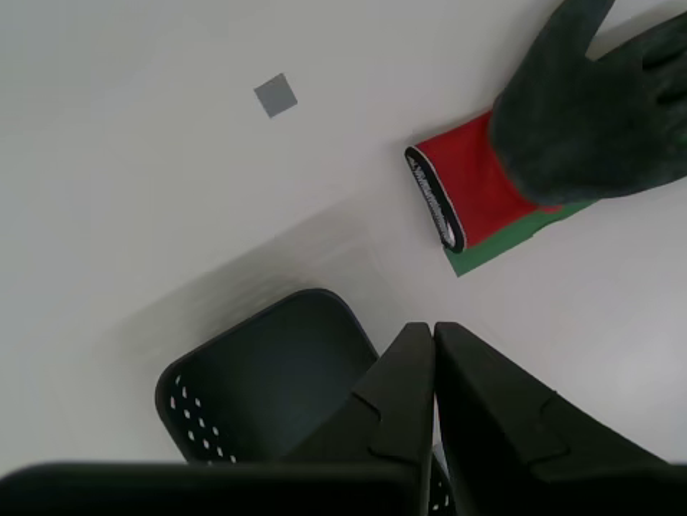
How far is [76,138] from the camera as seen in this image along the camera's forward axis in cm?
39.8

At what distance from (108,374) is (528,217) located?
1.068ft

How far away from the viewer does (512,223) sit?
1.315 feet

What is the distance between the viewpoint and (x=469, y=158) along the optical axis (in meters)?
0.384

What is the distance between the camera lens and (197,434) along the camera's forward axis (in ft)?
1.252

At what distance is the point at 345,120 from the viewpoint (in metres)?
0.396

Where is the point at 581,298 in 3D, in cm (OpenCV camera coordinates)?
(17.7, 3.0, 41.1)

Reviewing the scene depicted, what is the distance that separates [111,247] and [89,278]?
2.7 centimetres

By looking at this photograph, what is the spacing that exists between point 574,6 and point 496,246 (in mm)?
170

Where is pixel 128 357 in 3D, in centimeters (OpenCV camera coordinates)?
(-15.6, 7.2, 41.7)

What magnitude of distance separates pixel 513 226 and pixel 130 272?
27.7cm

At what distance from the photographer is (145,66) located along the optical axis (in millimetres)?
391

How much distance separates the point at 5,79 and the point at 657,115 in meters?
0.445

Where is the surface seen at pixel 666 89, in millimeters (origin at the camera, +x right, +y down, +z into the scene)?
(218, -114, 367)

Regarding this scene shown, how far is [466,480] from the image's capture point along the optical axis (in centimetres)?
8.2

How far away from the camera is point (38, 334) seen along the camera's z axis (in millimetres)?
416

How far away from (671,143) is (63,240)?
429 millimetres

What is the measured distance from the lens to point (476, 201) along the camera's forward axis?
0.382 meters
